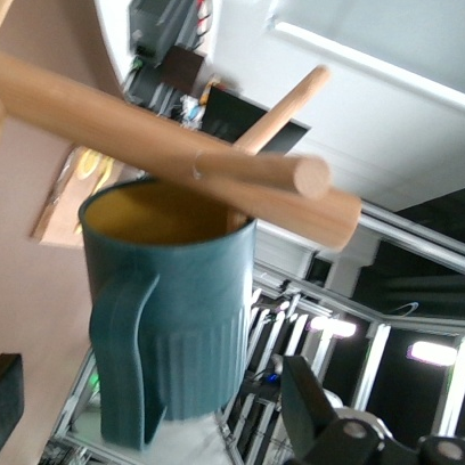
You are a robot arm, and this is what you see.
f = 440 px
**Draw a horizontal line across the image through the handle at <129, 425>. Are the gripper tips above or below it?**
Above

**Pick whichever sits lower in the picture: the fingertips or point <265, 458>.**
Point <265, 458>

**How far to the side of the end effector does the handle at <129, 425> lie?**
Left: 0.010 m

